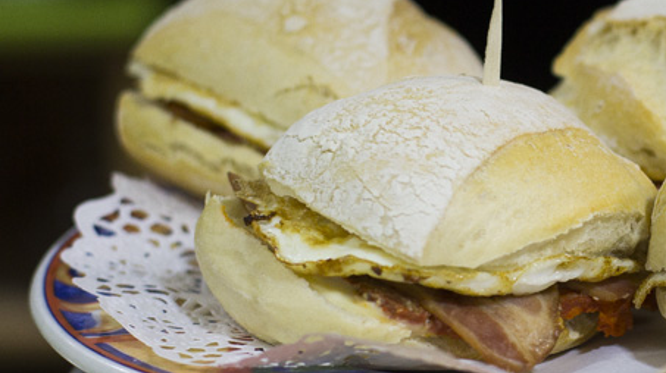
Checking: how far is the sandwich at (434,226) from my camera right now?
A: 44.5 cm
B: 23.7 cm
=> A
What's the distance to the white paper doily at (202,328) from the camera position?
A: 47.6 cm
B: 176.6 cm
C: 91.7 cm
=> A
Is it the case that pixel (247,96) lies farther from the camera than pixel (335,326)?
A: No
B: Yes
=> B
Tell me how far into the scene pixel (424,119) sits, measured from the camera.
A: 79.0 cm
B: 46.6 cm
=> B
does pixel (606,347) exceed 80 cm in distance from the camera
A: Yes
B: No
=> B
